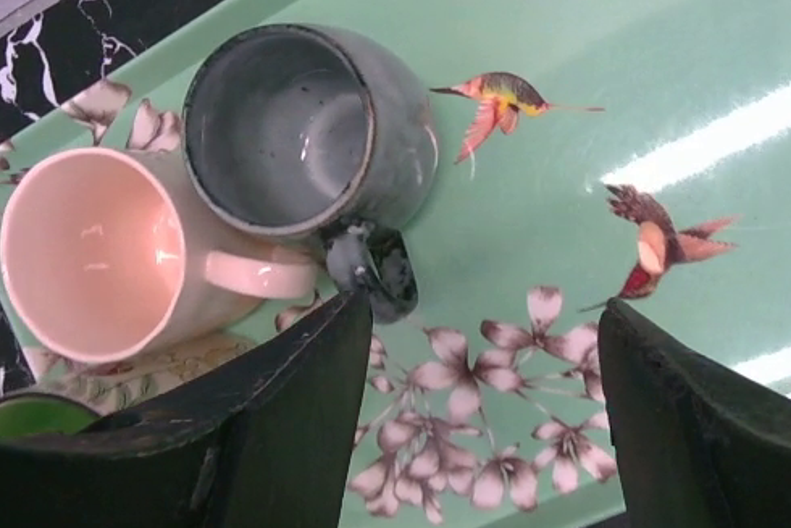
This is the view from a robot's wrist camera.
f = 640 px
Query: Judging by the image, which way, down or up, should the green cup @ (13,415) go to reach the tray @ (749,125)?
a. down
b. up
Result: b
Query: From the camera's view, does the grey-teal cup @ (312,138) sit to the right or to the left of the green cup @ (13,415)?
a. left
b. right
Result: b
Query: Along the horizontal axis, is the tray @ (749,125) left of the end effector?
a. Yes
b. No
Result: b
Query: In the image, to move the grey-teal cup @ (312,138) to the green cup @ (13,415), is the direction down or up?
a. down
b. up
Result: a
